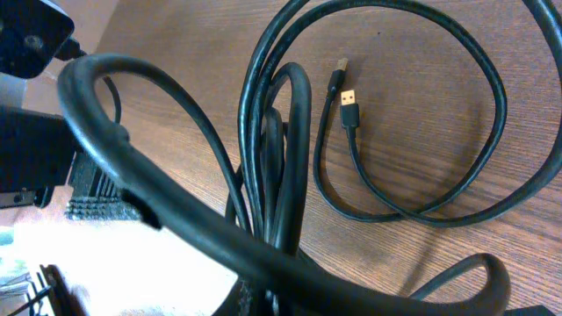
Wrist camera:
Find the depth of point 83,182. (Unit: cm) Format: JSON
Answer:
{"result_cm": 18.6}
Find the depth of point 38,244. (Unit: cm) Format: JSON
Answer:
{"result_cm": 59.9}
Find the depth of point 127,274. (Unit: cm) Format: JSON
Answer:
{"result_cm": 38.1}
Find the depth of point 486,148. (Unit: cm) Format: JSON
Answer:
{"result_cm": 18.6}
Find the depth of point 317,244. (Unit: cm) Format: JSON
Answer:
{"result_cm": 23.8}
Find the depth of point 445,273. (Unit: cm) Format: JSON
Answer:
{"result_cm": 17.7}
